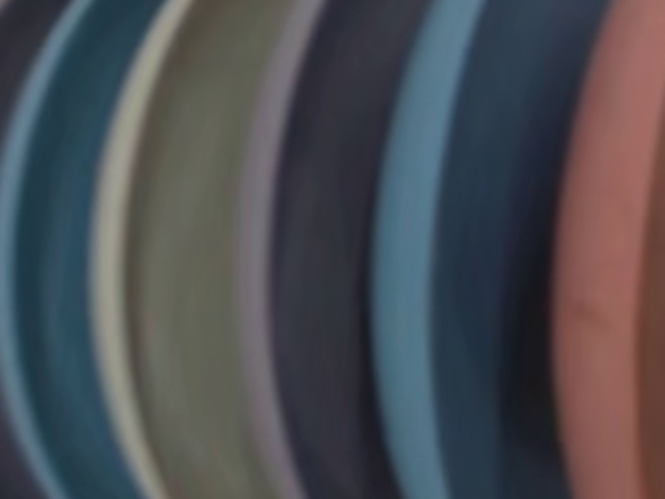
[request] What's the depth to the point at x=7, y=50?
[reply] That's 31.3cm.
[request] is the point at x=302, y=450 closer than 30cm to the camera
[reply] Yes
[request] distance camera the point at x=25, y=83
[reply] 31.1cm, roughly.
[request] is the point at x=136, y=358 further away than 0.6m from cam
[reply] No
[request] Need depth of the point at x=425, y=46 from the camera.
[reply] About 22.9cm from the camera.
